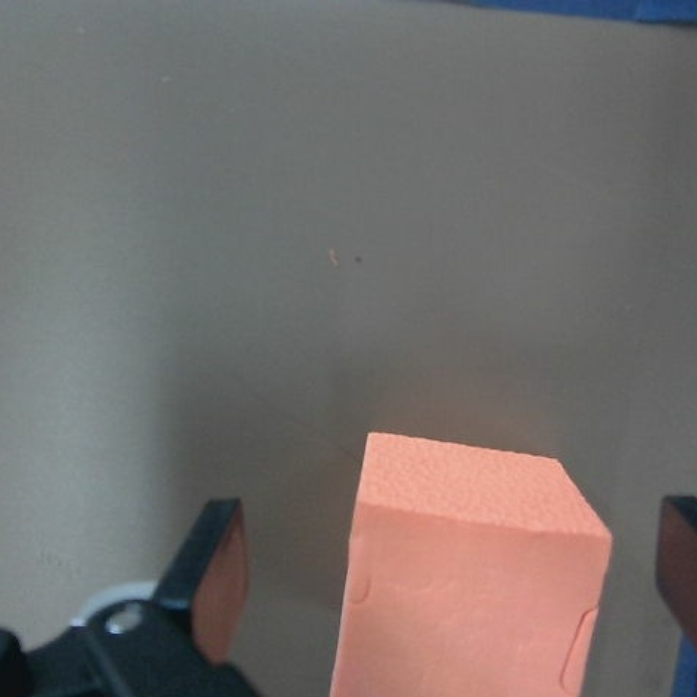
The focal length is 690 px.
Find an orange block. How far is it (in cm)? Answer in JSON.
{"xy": [481, 548], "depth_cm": 15.5}
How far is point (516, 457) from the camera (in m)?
0.208
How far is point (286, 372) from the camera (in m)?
0.211
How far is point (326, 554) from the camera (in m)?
0.219
